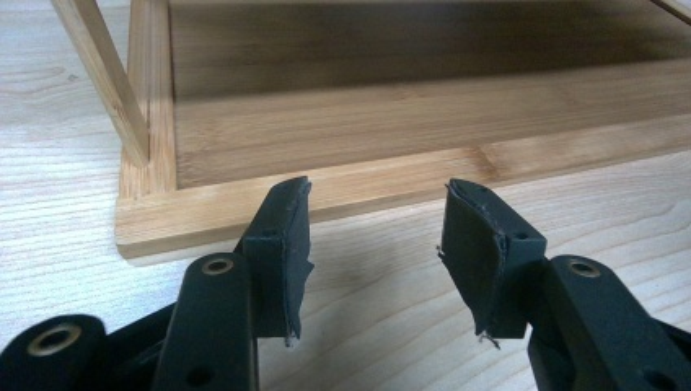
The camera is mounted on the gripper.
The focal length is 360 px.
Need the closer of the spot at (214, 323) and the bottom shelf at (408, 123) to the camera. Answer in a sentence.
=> The spot at (214, 323) is in front.
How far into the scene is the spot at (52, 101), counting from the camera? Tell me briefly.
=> About 166 mm from the camera.
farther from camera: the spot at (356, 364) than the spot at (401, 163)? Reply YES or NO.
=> NO
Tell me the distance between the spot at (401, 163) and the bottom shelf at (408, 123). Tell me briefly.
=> Looks like 36 mm.
